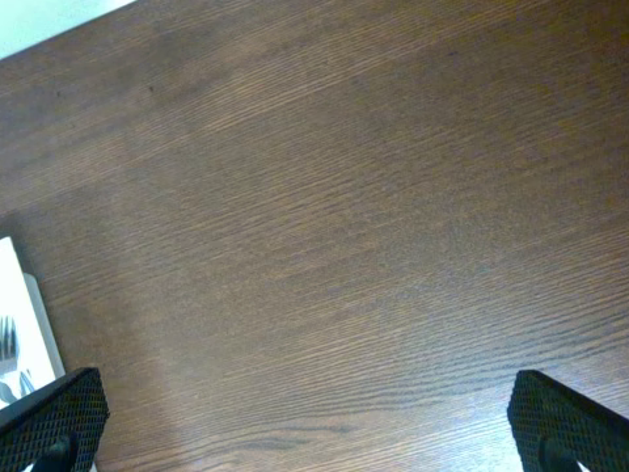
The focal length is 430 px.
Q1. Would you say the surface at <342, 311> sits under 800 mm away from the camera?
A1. yep

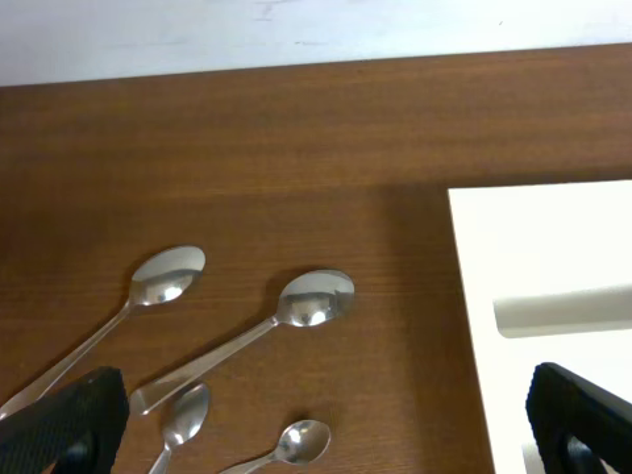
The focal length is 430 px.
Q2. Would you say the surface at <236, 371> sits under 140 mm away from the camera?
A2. nope

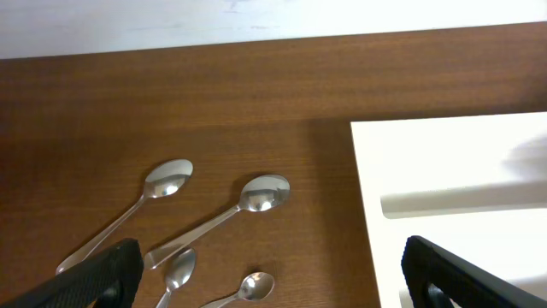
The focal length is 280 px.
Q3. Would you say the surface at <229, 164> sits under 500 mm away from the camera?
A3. yep

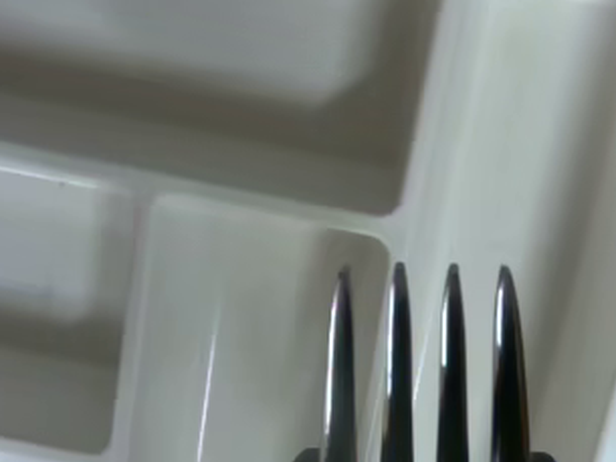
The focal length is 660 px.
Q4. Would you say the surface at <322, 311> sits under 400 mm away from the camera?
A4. yep

